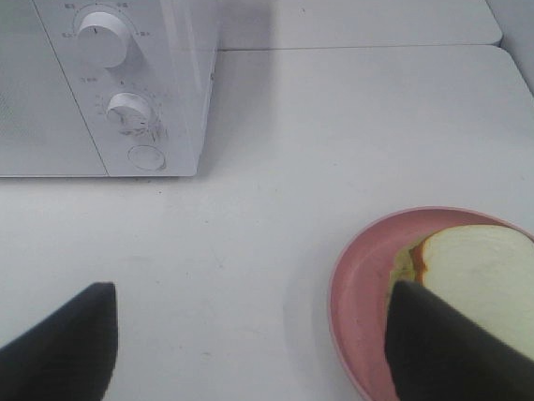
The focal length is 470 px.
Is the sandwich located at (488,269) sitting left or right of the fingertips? right
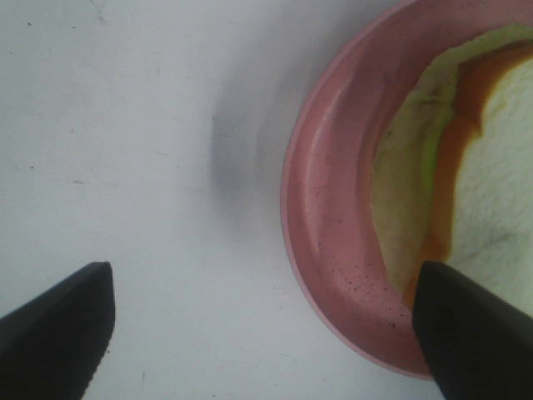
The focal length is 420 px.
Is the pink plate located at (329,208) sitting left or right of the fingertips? right
